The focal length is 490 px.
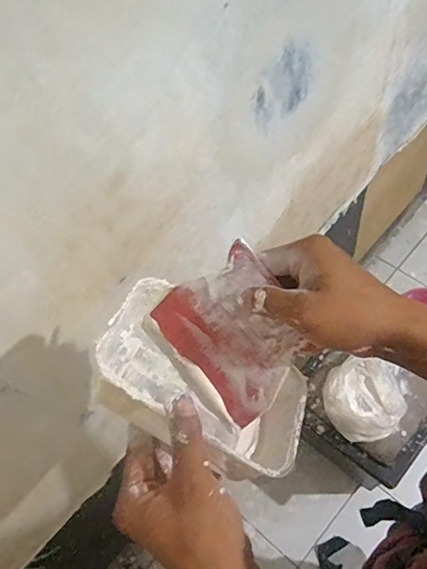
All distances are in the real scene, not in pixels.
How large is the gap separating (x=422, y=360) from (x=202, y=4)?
37.0cm

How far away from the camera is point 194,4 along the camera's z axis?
466 millimetres

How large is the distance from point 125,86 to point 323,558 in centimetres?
117.9

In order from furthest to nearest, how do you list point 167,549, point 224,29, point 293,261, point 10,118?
point 224,29 > point 10,118 > point 293,261 > point 167,549

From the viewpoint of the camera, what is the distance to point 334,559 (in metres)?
1.167

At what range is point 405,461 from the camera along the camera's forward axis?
0.922 metres

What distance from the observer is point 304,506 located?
123.0 cm

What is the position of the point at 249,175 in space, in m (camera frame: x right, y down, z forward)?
(0.052, -0.150, 0.703)

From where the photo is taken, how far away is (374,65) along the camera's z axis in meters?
0.814

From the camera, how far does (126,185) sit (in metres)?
0.517

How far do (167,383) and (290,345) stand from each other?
107 millimetres

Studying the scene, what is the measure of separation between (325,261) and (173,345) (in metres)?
0.150

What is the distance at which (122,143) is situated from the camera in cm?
48.2

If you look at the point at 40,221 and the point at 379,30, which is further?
the point at 379,30

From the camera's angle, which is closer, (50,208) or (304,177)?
(50,208)

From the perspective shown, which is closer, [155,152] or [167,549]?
[167,549]

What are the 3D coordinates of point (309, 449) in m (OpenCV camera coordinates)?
(0.258, 0.441, 1.264)

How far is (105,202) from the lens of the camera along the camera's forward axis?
509 millimetres

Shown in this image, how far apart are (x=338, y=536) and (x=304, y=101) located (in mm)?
1040

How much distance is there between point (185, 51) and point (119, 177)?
5.25 inches

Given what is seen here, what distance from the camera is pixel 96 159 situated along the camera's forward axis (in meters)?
0.469

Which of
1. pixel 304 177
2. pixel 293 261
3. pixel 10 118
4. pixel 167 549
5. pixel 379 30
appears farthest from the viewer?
pixel 304 177

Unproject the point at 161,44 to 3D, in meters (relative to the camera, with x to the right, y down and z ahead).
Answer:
(-0.045, -0.211, 0.462)
